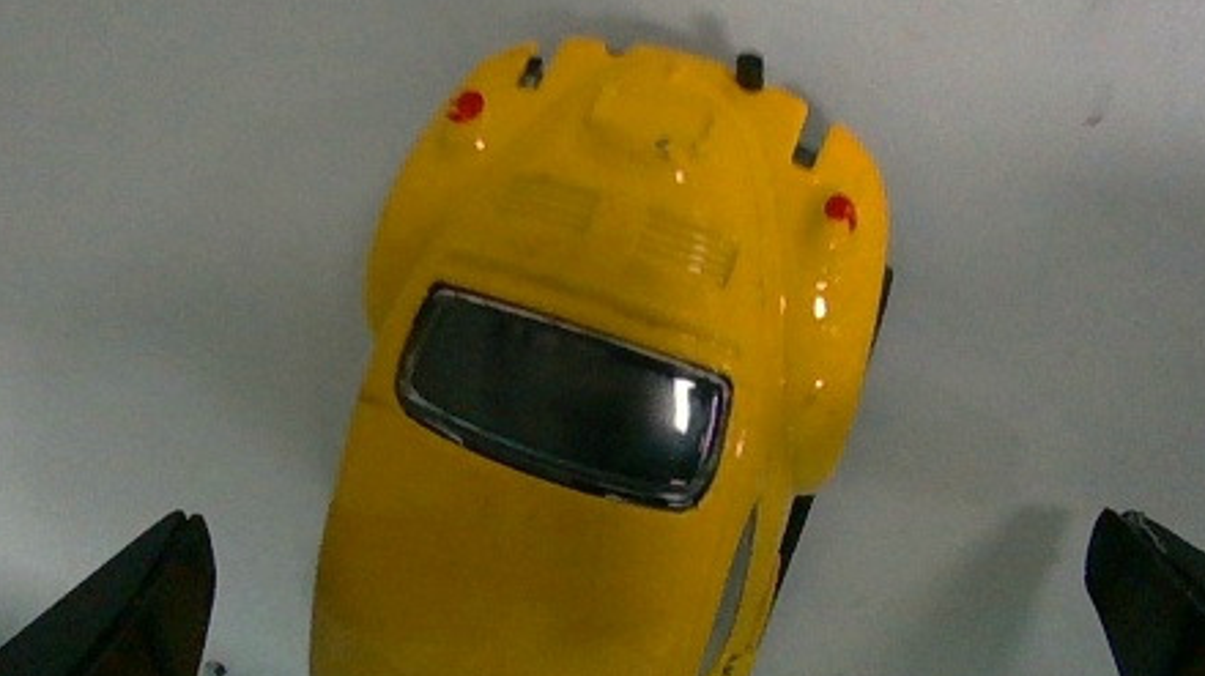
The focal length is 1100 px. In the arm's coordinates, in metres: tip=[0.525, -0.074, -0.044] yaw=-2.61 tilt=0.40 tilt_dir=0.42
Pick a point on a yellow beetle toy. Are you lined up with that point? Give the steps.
Yellow beetle toy: at (592, 466)
Spot straight below the gripper: (631, 519)
Error right in the image ≈ 0.001 m
Error up in the image ≈ 0.018 m
Image right, in the arm's axes = (cos(yaw), sin(yaw)) = (cos(-2.61), sin(-2.61)) = (-0.862, -0.507)
Image up, in the arm's axes = (-sin(yaw), cos(yaw)) = (0.507, -0.862)
Move = error right · image right + error up · image up = 0.001 · (-0.862, -0.507) + 0.018 · (0.507, -0.862) = (0.008, -0.016) m
New position = tip + move = (0.525, -0.074) + (0.008, -0.016) = (0.533, -0.090) m
Length of the move = √(0.008² + (-0.016)²) = 0.018 m
Lined up (within 0.02 m)? 0.018 < 0.02, so yes
